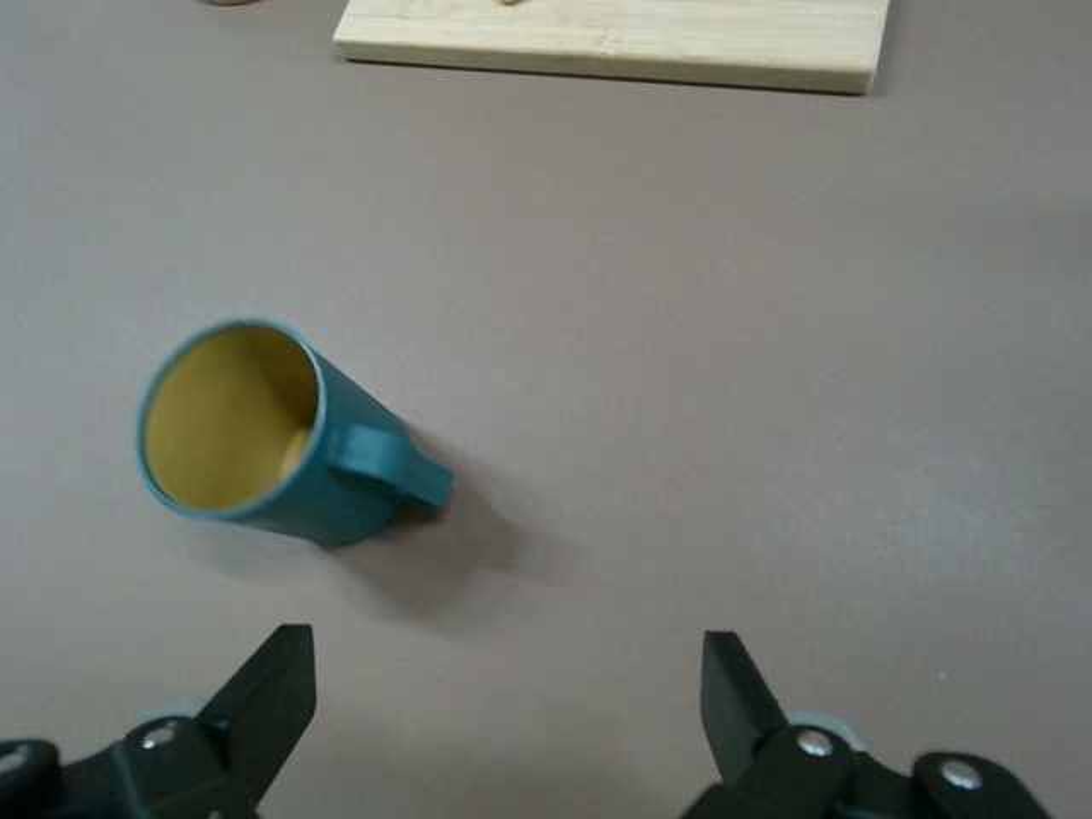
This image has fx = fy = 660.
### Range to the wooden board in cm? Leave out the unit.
35.0

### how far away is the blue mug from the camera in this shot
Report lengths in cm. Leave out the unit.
30.5

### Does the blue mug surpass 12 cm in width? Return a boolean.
false

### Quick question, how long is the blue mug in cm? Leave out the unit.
11.5

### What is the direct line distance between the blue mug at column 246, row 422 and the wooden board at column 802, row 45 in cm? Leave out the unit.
34.4

